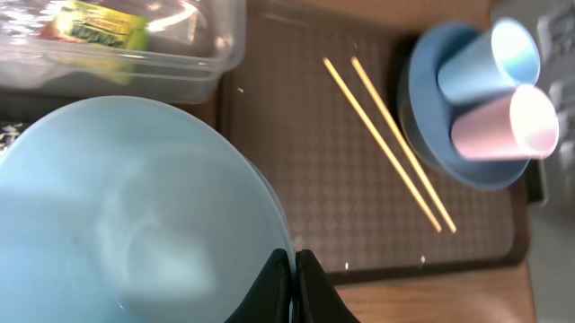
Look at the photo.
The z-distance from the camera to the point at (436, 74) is 38.3 cm.
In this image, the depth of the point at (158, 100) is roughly 25.5 cm.
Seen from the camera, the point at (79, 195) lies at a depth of 12.6 cm.
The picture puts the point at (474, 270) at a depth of 35.2 cm.
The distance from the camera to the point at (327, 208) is 30.2 cm.
